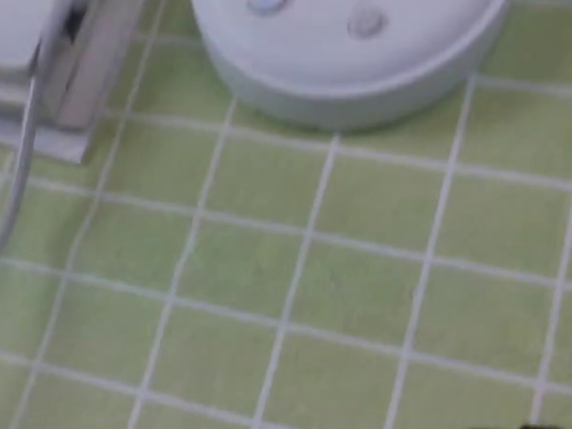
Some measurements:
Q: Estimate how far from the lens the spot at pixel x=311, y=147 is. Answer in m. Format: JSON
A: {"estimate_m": 0.38}
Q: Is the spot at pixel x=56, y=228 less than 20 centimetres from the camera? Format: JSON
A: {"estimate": false}
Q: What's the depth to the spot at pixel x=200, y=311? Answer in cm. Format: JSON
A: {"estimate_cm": 36}
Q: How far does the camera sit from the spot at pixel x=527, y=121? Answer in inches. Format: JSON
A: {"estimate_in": 15}
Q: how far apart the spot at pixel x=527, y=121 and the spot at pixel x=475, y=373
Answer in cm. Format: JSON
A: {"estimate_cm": 11}
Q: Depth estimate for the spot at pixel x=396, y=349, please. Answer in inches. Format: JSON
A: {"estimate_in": 13}
